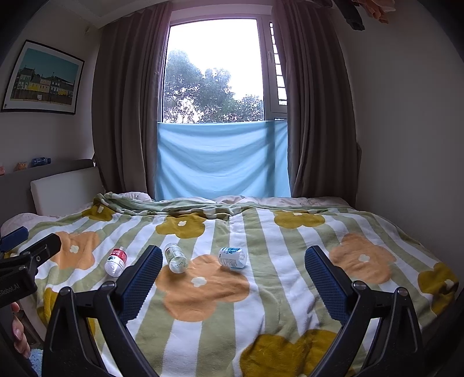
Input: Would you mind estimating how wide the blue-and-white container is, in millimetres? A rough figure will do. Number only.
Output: 90
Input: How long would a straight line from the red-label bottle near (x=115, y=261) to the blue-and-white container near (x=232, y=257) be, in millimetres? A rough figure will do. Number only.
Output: 379
